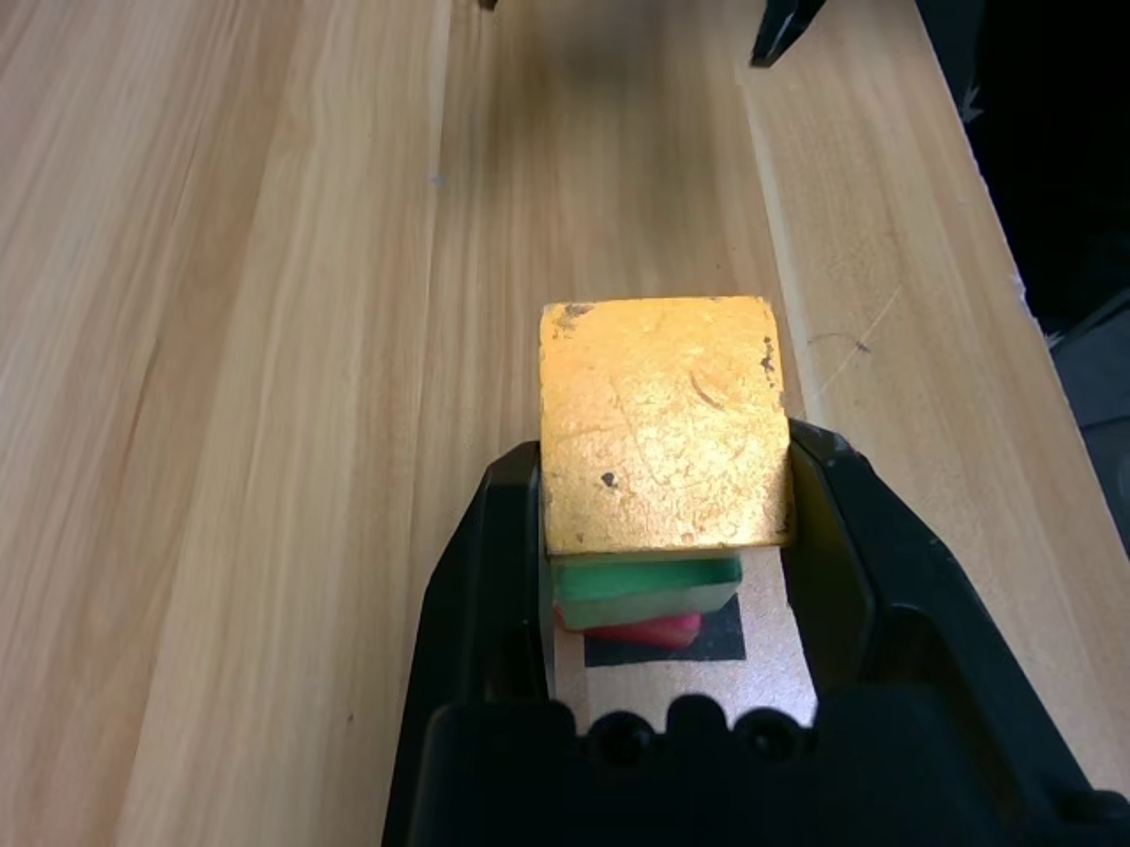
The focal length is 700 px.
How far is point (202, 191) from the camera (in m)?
0.29
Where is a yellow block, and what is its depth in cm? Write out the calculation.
Pixel: (664, 424)
Edge pixels: (661, 298), (667, 552)
Span in pixels = √((667 - 661)² + (552 - 298)²) = 254 px
Physical span ≈ 4.7 cm
Distance = focal length × physical span / span in pixels = 700 × 4.7 / 254 = 13.0 cm
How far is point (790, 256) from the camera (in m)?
0.28
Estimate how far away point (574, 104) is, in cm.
31.2
